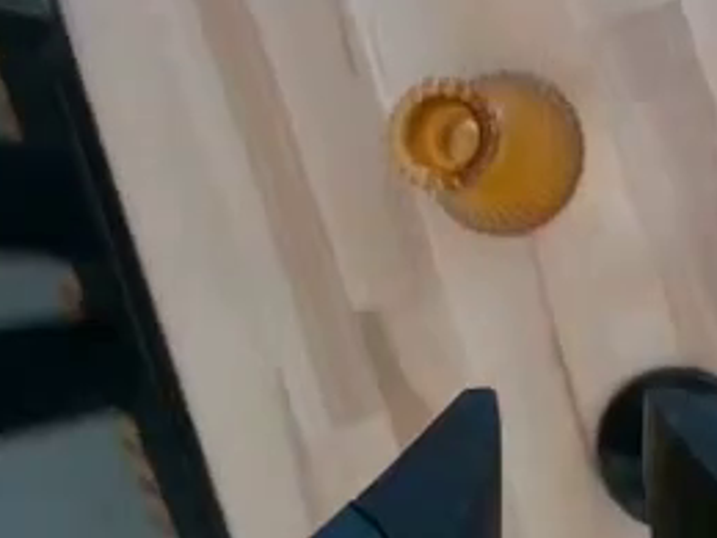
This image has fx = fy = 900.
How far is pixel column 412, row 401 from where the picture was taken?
Approximately 0.404 metres.
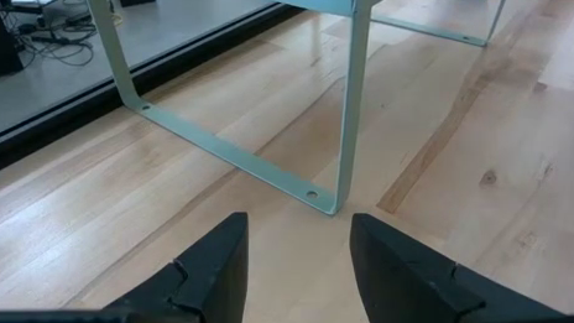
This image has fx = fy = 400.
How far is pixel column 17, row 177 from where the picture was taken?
Approximately 0.268 metres.
